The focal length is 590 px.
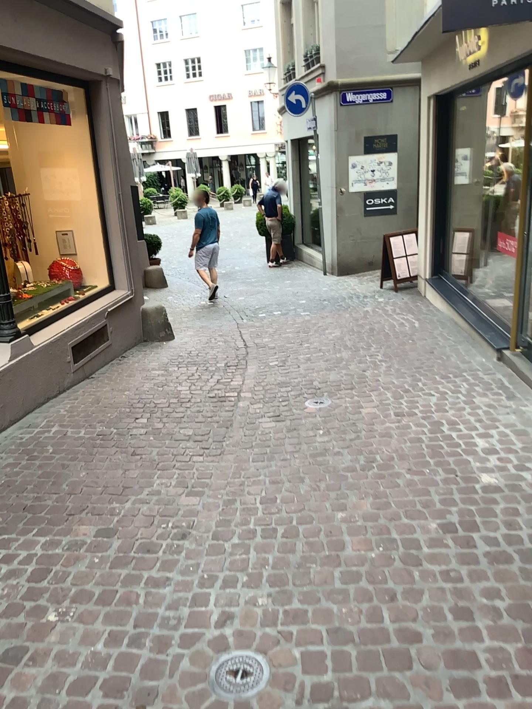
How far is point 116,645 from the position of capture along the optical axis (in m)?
2.14

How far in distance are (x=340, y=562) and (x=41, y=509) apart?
63.5 inches

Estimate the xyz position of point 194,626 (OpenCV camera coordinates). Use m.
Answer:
(-0.27, 1.05, 2.22)

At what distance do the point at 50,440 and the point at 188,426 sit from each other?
946mm

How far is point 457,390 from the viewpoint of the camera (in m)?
4.49

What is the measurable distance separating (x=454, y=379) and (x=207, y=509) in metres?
2.53

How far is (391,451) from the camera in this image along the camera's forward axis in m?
3.58

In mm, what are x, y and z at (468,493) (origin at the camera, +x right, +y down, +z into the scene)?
(1041, 749, 3016)

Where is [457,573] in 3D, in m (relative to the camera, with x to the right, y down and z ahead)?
(0.78, 0.92, 2.40)

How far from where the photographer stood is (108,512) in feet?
10.0

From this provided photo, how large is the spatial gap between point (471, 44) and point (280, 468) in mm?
2547

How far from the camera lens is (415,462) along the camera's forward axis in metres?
3.41

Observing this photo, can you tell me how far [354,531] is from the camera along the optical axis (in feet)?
9.03

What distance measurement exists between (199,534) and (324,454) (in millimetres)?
1085

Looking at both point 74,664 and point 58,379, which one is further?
point 58,379

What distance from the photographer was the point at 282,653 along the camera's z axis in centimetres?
205

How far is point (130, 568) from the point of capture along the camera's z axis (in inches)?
102

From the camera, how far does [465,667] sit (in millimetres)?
1932

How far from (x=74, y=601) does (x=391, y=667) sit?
1260mm
